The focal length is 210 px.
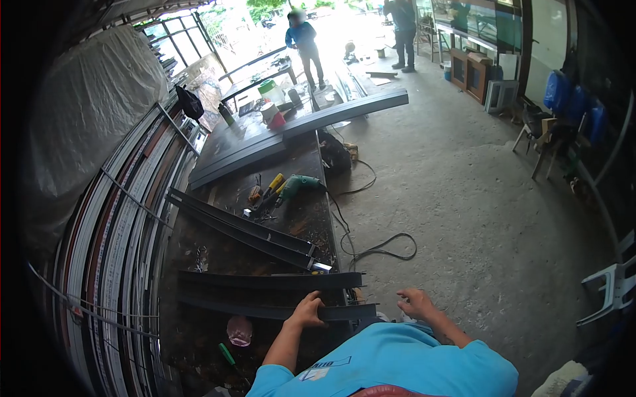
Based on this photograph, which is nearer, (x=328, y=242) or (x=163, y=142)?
(x=328, y=242)

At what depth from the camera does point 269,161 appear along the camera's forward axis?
1.166 metres

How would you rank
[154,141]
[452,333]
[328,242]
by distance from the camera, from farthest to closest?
[154,141], [328,242], [452,333]

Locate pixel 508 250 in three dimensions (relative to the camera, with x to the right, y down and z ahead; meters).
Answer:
(1.332, 0.431, 1.120)

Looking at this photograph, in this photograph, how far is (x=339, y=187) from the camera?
6.056ft

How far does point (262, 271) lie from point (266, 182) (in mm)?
501

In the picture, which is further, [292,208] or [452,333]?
[292,208]

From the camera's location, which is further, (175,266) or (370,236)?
(370,236)

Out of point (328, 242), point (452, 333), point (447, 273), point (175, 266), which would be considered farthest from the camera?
point (447, 273)

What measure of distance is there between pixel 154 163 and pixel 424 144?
2.734 m

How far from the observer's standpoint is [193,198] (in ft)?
4.069

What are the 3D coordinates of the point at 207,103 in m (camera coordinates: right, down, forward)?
(-2.902, -2.046, 3.572)

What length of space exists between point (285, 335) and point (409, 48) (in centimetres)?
396.0

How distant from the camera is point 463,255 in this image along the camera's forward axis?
1.234m

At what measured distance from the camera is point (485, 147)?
1676mm

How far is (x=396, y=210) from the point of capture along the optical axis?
5.236 ft

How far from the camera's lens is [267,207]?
3.110 feet

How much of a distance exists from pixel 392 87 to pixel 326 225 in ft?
9.134

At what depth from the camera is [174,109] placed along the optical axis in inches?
69.11

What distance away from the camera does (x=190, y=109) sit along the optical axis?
1921 millimetres

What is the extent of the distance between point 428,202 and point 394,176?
40.7 centimetres

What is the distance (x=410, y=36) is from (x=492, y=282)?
3.614 metres

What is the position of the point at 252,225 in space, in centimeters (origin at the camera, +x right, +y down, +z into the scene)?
(-40.2, 14.3, 90.8)
